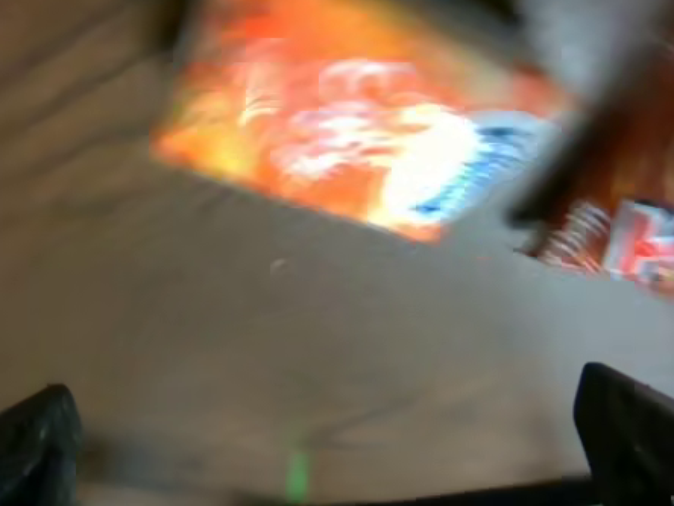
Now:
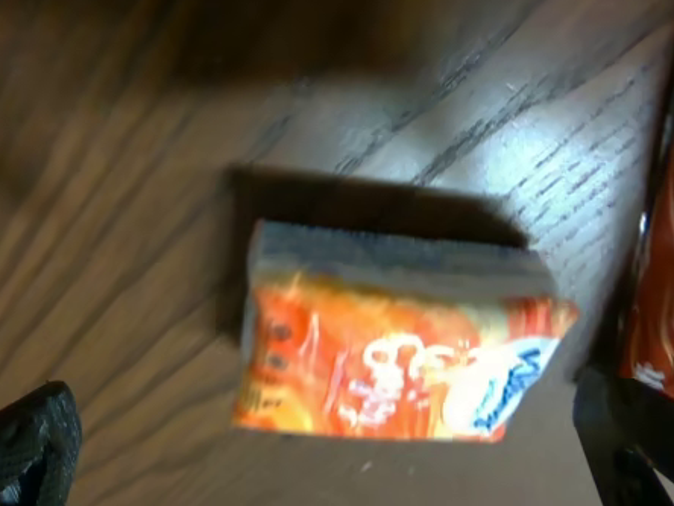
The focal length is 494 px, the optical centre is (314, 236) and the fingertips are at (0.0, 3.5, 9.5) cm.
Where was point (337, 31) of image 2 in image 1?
out of view
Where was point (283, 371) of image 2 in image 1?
[222, 74]
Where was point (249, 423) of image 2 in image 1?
[165, 150]
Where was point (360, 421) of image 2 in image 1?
[293, 172]
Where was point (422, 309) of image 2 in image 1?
[405, 36]
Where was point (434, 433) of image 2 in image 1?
[369, 215]
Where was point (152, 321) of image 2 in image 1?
[79, 7]
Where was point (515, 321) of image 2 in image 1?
[512, 87]
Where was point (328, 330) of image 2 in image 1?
[290, 26]
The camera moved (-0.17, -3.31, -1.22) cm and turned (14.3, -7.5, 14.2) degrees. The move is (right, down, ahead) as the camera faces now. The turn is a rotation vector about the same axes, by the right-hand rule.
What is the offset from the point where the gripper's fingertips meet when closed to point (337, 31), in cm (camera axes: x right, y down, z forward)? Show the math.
Match in image 1: out of view, so can't triangulate
Depth: about 9.7 cm
Right of the camera = (x - centre x) * depth / focal length = (337 - 314) * 9.7 / 494 = 0.5 cm
Down from the camera = (y - centre y) * depth / focal length = (31 - 236) * 9.7 / 494 = -4.0 cm
From the fingertips = (right, down, depth) - fingertips = (0.5, -4.0, 9.7) - (0.0, 3.5, 9.5) = (0.5, -7.5, 0.2) cm
Between the fingers? no
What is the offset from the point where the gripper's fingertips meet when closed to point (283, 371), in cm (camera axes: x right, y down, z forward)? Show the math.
Match in image 1: (222, 74)
Lens distortion: small
Without the rotation = (222, 74) rotated by (-14.3, 7.5, -14.2) degrees = (270, 221)
Shift in y = 221 - 371 = -150 px
Pixels from centre = 221 - 236 = -15 px
Depth = (focal length * move down - pixels from centre * move ahead) / shift = (494 * (-3.31) - (-15) * (-1.22)) / (-150) = (-1635.14 - 18.3) / (-150) = -1653.44 / (-150) = 11.0 cm
Right of the camera = (x - centre x) * depth / focal length = (283 - 314) * 11.0 / 494 = -0.7 cm
Down from the camera = (y - centre y) * depth / focal length = (371 - 236) * 11.0 / 494 = 3.0 cm
From the fingertips = (right, down, depth) - fingertips = (-0.7, 3.0, 11.0) - (0.0, 3.5, 9.5) = (-0.7, -0.5, 1.5) cm
Between the fingers? no
